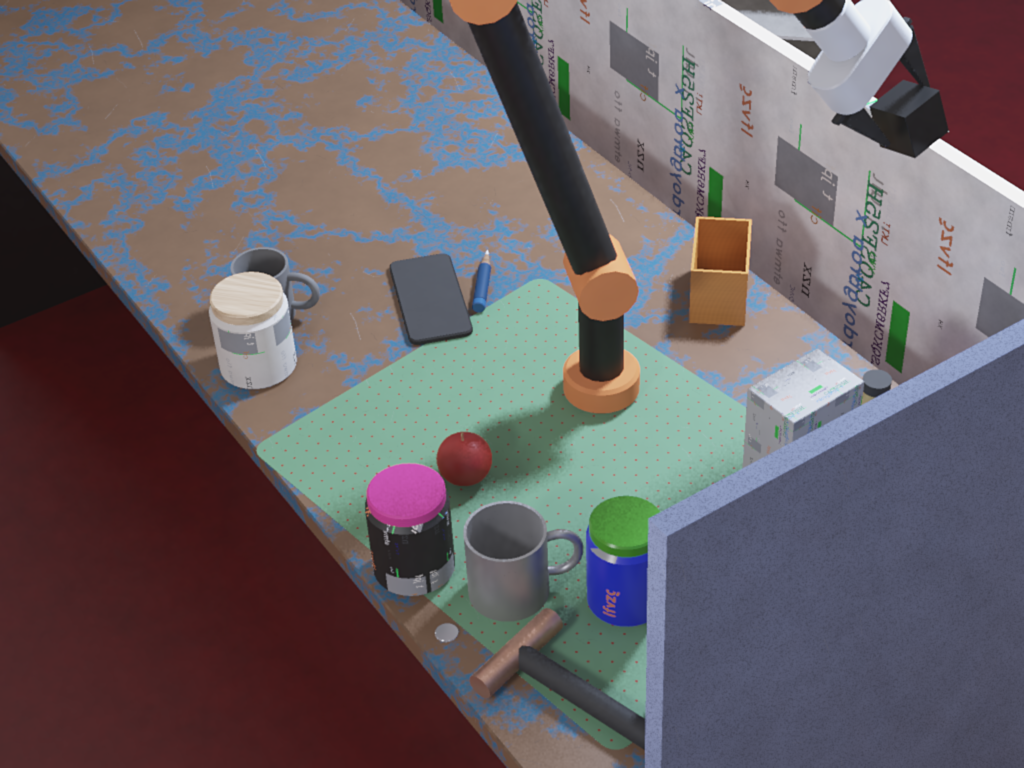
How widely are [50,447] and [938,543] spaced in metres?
1.904

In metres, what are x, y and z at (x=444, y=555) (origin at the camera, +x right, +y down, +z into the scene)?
(-0.068, 0.173, 1.797)

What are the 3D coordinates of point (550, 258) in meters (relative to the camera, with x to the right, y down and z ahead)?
(0.048, -0.157, 2.230)

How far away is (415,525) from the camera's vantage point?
1.749 meters

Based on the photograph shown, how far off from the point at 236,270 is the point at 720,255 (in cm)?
58.8

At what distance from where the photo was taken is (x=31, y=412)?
3020 millimetres

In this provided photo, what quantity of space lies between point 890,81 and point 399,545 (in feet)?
7.404

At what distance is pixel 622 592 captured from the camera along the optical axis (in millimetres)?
1735

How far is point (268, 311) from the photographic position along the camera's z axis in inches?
78.83

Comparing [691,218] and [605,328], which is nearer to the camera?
[605,328]

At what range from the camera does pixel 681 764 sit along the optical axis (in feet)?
4.454

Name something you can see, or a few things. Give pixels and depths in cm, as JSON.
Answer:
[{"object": "hammer", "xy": [554, 677], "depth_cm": 170.2}]

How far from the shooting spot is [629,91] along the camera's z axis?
2.466m

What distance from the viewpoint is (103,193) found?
93.52 inches

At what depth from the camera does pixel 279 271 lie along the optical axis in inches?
85.06

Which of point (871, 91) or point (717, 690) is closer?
point (717, 690)

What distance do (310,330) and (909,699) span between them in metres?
0.913

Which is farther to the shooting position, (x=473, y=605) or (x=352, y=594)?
(x=352, y=594)
